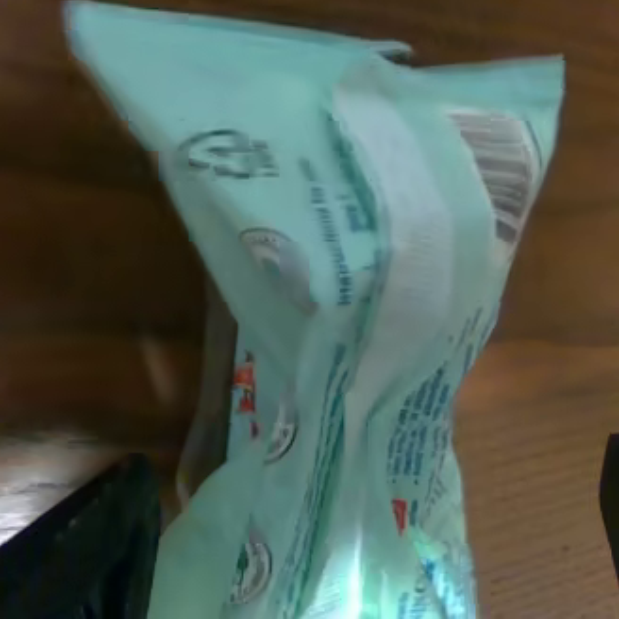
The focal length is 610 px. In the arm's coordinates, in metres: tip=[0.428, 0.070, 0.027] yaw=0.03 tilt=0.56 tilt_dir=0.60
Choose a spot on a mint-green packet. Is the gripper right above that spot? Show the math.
Mint-green packet: pixel (353, 280)
Going straight down, the gripper lands at: (363, 501)
Gap right in the picture ≈ -0.008 m
Gap up in the picture ≈ 0.036 m
Picture right, in the arm's axes = (cos(yaw), sin(yaw)) = (cos(0.03), sin(0.03)) = (1.000, 0.030)
Picture up, in the arm's axes = (-sin(yaw), cos(yaw)) = (-0.030, 1.000)
Move = gap right × picture right + gap up × picture up = -0.008 × (1.000, 0.030) + 0.036 × (-0.030, 1.000) = (-0.009, 0.036) m
New position = tip + move = (0.428, 0.070) + (-0.009, 0.036) = (0.419, 0.106) m
Length of the move = √((-0.009)² + 0.036²) = 0.037 m
Lined up (within 0.02 m)? 0.037 ≥ 0.02, so no
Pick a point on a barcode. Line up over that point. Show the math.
Barcode: pixel (499, 163)
Going straight down, the gripper lands at: (363, 501)
Gap right in the picture ≈ 0.024 m
Gap up in the picture ≈ 0.052 m
Picture right, in the arm's axes = (cos(yaw), sin(yaw)) = (cos(0.03), sin(0.03)) = (1.000, 0.030)
Picture up, in the arm's axes = (-sin(yaw), cos(yaw)) = (-0.030, 1.000)
Move = gap right × picture right + gap up × picture up = 0.024 × (1.000, 0.030) + 0.052 × (-0.030, 1.000) = (0.022, 0.053) m
New position = tip + move = (0.428, 0.070) + (0.022, 0.053) = (0.450, 0.123) m
Length of the move = √(0.022² + 0.053²) = 0.057 m
Lined up to begin with (within 0.02 m)? 0.057 ≥ 0.02, so no
